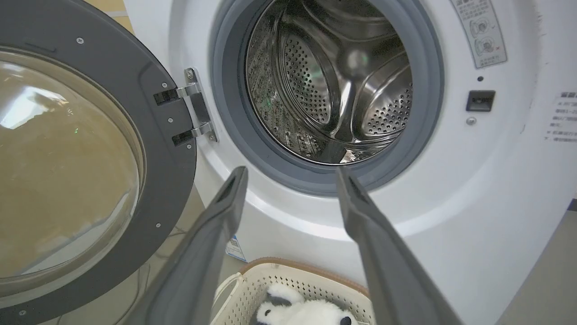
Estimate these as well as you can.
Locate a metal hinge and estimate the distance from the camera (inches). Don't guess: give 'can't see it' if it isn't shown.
(194, 108), 15.7 in
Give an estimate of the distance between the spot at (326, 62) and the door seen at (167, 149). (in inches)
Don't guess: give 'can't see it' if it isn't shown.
18.9 in
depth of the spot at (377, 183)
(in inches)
12.7 in
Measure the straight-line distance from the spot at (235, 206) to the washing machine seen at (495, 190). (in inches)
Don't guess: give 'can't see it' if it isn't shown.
11.5 in
